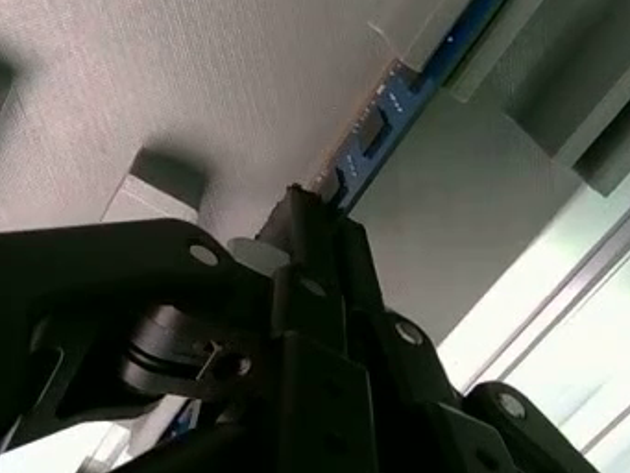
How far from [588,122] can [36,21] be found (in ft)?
0.360

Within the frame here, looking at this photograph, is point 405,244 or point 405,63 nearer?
point 405,63

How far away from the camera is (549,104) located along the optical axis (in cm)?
15.3

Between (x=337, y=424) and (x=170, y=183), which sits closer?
(x=337, y=424)

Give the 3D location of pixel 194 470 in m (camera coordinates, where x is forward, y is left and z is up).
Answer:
(0.076, 0.013, -0.025)

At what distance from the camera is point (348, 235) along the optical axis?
0.482 feet

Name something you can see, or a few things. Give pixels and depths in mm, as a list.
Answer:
- thin blue-green ram stick (457, 28): 134 mm
- grey plastic holder plate (135, 2): 149 mm

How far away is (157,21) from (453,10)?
0.060m

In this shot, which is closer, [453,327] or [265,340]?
[265,340]

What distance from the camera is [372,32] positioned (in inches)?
6.11

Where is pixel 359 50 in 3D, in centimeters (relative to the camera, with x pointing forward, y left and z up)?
(15.6, -0.9, 3.8)

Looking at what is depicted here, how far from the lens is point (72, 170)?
0.164 meters

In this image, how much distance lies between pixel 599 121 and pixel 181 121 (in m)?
0.084

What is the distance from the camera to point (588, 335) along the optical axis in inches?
7.84

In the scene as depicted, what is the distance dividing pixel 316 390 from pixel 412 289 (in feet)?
0.327

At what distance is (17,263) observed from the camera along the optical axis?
0.088 m

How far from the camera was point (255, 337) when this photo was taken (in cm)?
10.5

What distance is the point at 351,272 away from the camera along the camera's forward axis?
5.29 inches
